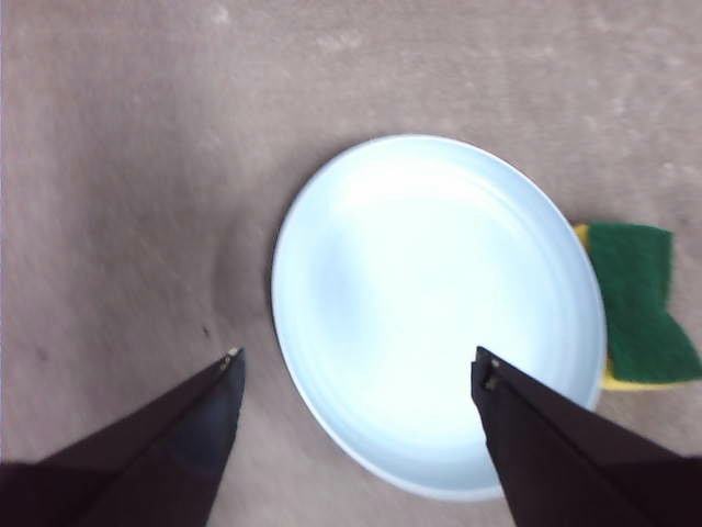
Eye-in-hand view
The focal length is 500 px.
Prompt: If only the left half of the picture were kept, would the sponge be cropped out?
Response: yes

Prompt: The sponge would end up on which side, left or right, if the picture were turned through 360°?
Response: right

